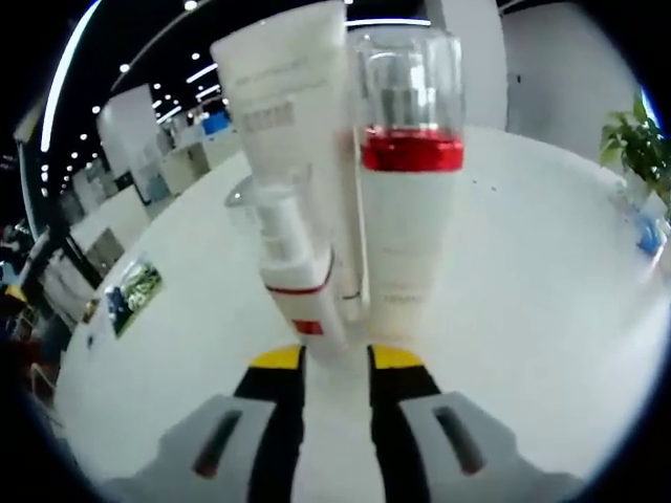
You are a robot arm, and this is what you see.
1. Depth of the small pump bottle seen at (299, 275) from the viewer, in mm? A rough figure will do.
79
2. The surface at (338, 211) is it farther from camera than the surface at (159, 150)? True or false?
False.
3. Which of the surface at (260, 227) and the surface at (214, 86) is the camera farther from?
surface at (214, 86)
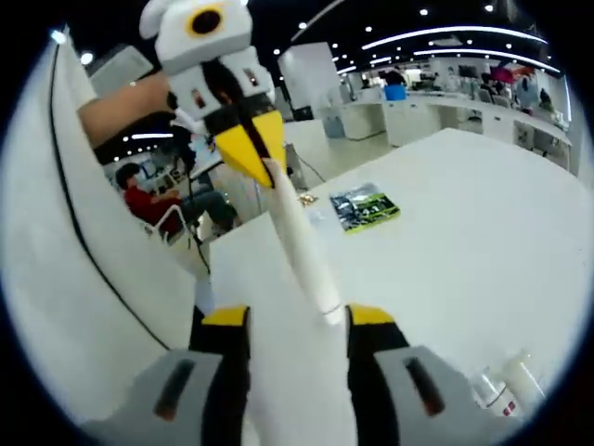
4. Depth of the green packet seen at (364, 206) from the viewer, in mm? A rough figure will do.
398
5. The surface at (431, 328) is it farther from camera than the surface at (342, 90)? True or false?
False.
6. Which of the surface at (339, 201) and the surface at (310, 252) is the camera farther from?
surface at (339, 201)
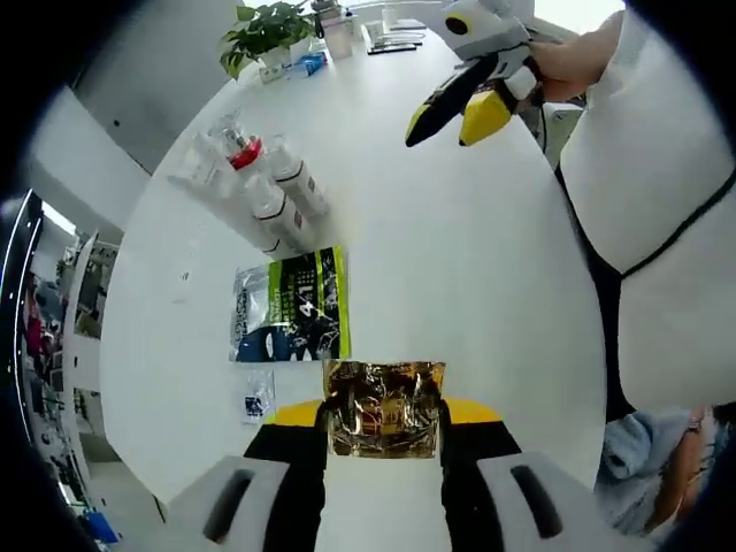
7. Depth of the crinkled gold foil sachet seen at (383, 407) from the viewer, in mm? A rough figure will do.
106
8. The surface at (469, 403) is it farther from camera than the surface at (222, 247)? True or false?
False.
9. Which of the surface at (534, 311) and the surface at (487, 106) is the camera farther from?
surface at (534, 311)
